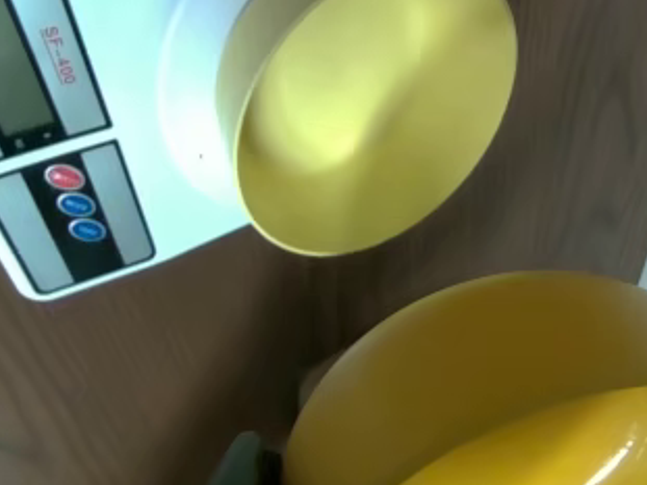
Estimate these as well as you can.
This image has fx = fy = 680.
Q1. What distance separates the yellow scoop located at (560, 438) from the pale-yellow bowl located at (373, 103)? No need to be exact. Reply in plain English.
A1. Straight-line distance, the yellow scoop located at (560, 438) to the pale-yellow bowl located at (373, 103): 8 inches.

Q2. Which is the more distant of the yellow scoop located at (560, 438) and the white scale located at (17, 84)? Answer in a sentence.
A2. Of the yellow scoop located at (560, 438) and the white scale located at (17, 84), the more distant from the viewpoint is the white scale.

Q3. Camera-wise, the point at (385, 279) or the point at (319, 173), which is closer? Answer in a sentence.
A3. Comparing the point at (385, 279) with the point at (319, 173), the nearer to the camera is the point at (319, 173).

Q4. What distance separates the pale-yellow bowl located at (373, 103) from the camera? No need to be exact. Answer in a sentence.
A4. The camera sees the pale-yellow bowl located at (373, 103) at a depth of 12 inches.

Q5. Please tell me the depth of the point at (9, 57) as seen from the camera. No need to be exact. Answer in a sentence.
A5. The point at (9, 57) has a depth from the camera of 9 inches.

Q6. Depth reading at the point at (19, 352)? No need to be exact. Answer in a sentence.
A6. The z-distance from the camera to the point at (19, 352) is 13 inches.

